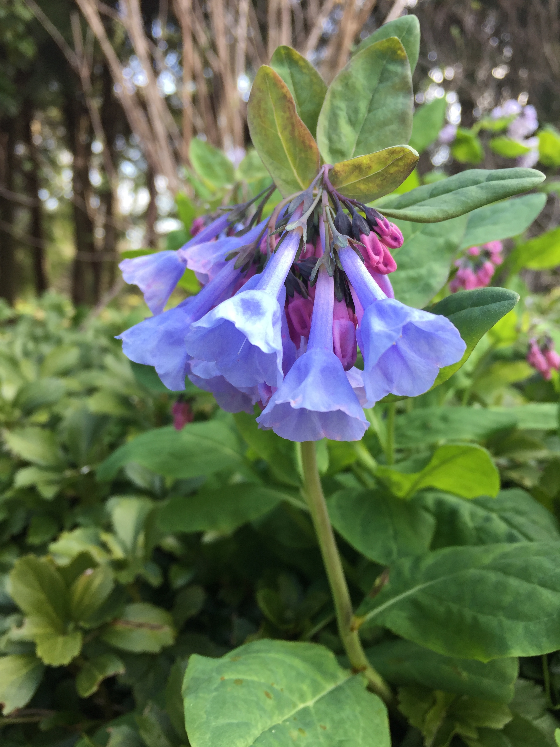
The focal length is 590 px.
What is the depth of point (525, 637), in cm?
9.6
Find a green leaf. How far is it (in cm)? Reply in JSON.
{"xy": [461, 193], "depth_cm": 8.8}
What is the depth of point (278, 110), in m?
0.093
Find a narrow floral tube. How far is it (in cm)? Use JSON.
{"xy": [316, 386], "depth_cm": 7.8}
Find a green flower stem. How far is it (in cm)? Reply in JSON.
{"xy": [337, 575], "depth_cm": 11.4}
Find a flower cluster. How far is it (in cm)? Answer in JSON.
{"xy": [290, 314], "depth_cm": 9.3}
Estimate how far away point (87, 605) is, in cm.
13.5
